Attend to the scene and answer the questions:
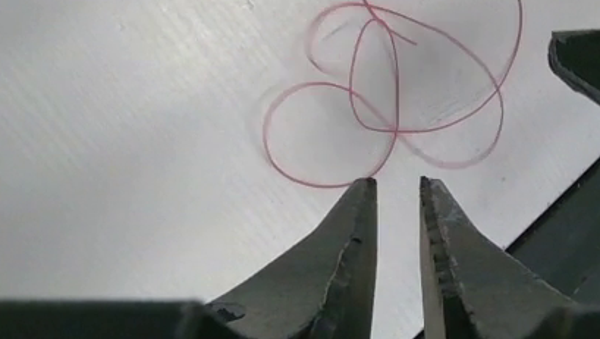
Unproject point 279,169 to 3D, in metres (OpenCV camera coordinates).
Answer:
(-0.011, 0.000, 0.367)

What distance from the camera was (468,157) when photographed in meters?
0.40

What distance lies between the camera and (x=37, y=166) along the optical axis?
0.33 meters

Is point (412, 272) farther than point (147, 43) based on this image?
Yes

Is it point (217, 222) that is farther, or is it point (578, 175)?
point (578, 175)

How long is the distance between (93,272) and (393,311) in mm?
177

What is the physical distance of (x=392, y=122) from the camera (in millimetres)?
382

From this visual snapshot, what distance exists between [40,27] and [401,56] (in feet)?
0.63

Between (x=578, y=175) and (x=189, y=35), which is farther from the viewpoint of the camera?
(x=578, y=175)

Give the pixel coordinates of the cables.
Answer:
(373, 22)

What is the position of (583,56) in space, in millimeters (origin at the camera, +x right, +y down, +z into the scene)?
(103, -41, 216)

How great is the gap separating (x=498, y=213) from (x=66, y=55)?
27.5cm

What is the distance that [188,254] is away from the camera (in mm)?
361

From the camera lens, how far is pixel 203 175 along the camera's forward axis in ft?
1.16

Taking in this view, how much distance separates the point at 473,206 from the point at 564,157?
3.13 inches

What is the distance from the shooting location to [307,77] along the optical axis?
36.1 centimetres

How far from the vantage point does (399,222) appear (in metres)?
0.40

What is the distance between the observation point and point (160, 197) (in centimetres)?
35.1
